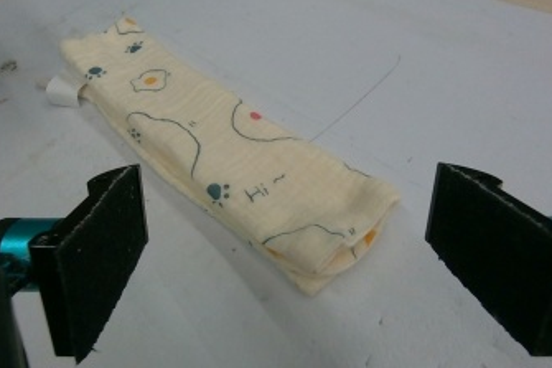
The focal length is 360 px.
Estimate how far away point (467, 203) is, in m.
0.085
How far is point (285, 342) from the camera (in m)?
0.167
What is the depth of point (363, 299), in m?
0.173
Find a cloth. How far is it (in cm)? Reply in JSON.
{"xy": [299, 203], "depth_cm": 19.0}
